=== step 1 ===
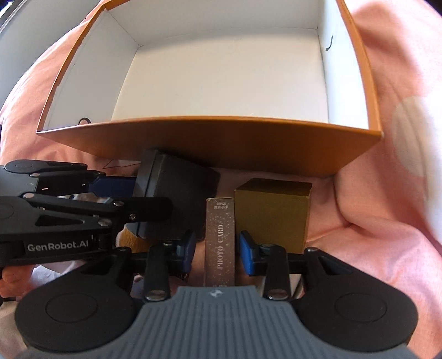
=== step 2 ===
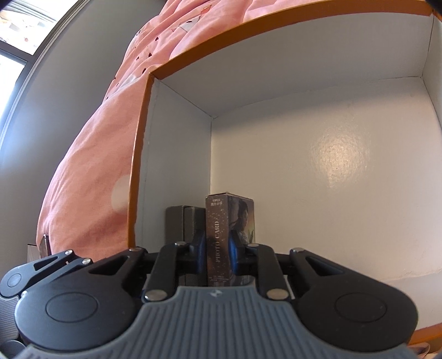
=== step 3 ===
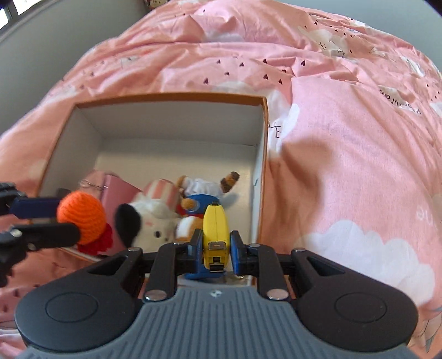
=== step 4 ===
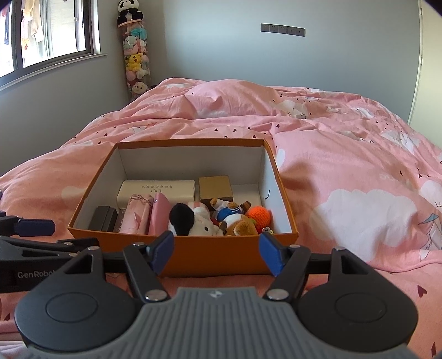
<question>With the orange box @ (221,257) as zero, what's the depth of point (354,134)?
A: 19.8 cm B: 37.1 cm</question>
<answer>B: 37.1 cm</answer>
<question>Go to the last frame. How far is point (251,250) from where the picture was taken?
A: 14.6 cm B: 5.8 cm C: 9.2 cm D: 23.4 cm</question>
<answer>D: 23.4 cm</answer>
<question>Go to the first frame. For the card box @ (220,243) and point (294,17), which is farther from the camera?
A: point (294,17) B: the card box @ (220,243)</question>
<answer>A: point (294,17)</answer>
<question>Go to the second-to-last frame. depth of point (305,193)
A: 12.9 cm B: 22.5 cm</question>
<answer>B: 22.5 cm</answer>
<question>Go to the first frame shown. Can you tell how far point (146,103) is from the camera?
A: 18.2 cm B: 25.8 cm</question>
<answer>B: 25.8 cm</answer>
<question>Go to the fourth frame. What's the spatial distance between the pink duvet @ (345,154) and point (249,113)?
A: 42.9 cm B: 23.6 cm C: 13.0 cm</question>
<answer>A: 42.9 cm</answer>
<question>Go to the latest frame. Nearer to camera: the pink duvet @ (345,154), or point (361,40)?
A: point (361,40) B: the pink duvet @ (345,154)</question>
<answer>B: the pink duvet @ (345,154)</answer>
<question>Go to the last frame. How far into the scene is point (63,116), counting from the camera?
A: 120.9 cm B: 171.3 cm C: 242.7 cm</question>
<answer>A: 120.9 cm</answer>
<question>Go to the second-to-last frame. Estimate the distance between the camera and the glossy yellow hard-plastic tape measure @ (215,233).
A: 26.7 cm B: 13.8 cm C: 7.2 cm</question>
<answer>B: 13.8 cm</answer>
